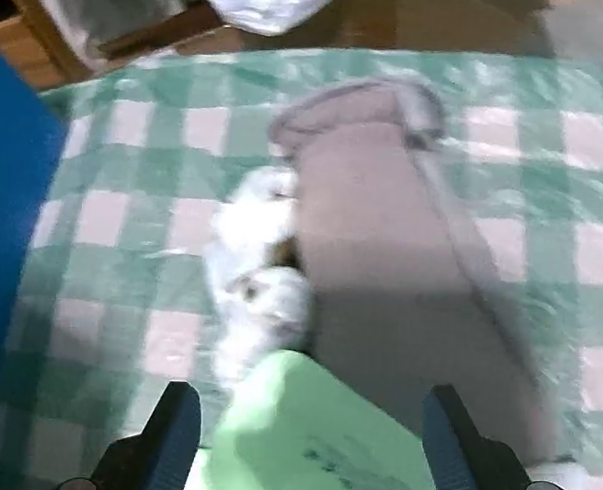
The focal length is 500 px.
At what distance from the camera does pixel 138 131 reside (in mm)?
315

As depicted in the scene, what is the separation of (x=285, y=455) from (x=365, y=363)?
0.055 meters

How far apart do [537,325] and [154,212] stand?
226 millimetres

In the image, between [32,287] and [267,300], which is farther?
[32,287]

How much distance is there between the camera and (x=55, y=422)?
245 millimetres

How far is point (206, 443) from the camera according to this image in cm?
23.8

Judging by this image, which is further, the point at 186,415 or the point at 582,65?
the point at 582,65

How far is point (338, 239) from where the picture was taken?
227mm

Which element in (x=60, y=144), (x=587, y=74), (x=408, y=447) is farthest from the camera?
(x=60, y=144)

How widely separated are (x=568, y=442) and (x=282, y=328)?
0.153 meters

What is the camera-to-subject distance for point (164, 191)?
30.0cm

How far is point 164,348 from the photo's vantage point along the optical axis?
0.262 meters

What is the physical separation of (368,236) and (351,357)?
0.181ft

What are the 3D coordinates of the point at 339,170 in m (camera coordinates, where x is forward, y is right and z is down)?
(0.233, 0.017, -0.035)

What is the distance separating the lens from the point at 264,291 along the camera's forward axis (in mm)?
221

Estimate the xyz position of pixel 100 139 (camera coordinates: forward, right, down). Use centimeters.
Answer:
(31.6, -13.5, -7.2)

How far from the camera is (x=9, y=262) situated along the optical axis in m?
0.288

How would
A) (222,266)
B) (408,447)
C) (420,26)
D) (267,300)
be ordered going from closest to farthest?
(408,447), (267,300), (222,266), (420,26)

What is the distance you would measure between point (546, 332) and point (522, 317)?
1.6 centimetres

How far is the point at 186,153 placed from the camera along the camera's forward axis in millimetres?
309

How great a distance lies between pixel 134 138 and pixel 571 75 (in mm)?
282

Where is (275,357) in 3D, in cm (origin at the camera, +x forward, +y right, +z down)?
(21.3, -1.1, 4.8)

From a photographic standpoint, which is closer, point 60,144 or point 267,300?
point 267,300
